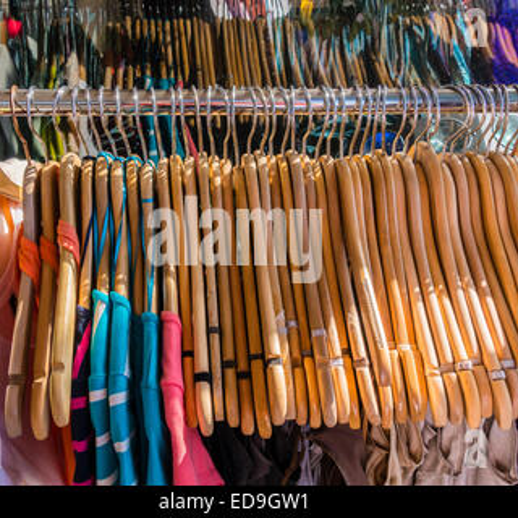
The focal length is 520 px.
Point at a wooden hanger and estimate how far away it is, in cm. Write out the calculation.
Location: (44, 305)
Edge pixels: (38, 437), (50, 162)
Span in pixels = sqrt((50 - 38)^2 + (437 - 162)^2) = 275 px
Actual span: about 23.9 cm
Distance = focal length * actual span / span in pixels = 520 * 23.9 / 275 = 45.2 cm
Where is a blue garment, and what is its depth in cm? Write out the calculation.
Location: (122, 389)
Edge pixels: (117, 293), (125, 484)
Span in pixels = sqrt((125 - 117)^2 + (484 - 293)^2) = 191 px
Actual span: about 15.9 cm
Distance = focal length * actual span / span in pixels = 520 * 15.9 / 191 = 43.3 cm
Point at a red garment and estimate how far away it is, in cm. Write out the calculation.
Location: (174, 411)
Edge pixels: (162, 311), (195, 484)
Span in pixels = sqrt((195 - 162)^2 + (484 - 311)^2) = 176 px
Actual span: about 15.0 cm
Distance = focal length * actual span / span in pixels = 520 * 15.0 / 176 = 44.3 cm
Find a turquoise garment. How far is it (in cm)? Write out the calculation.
Location: (102, 366)
Edge pixels: (102, 483), (109, 162)
Span in pixels = sqrt((109 - 102)^2 + (483 - 162)^2) = 321 px
Actual span: about 27.0 cm
Distance = focal length * actual span / span in pixels = 520 * 27.0 / 321 = 43.7 cm
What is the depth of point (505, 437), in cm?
54.4
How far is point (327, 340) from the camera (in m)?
0.47
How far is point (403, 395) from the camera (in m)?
0.46
